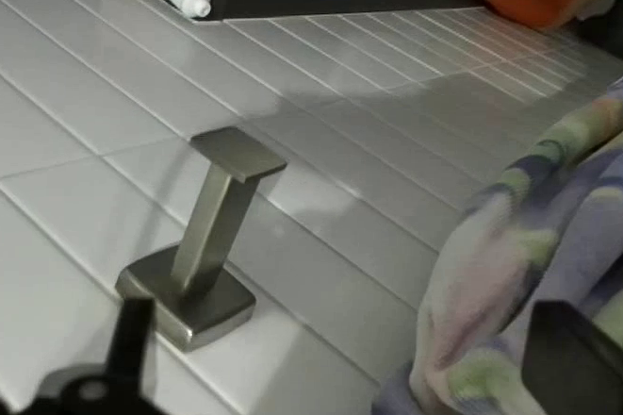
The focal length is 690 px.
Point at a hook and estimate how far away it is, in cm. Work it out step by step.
Position in the image: (216, 234)
Opposite edges: (163, 335), (264, 145)
Size in pixels = sqrt((264 - 163)^2 + (335 - 145)^2) = 215 px
Actual size ≈ 9.5 cm
Distance = focal length * actual size / size in pixels = 690 * 9.5 / 215 = 30.5 cm
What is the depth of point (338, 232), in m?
0.437
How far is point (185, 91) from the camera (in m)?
0.530
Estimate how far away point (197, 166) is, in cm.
44.4
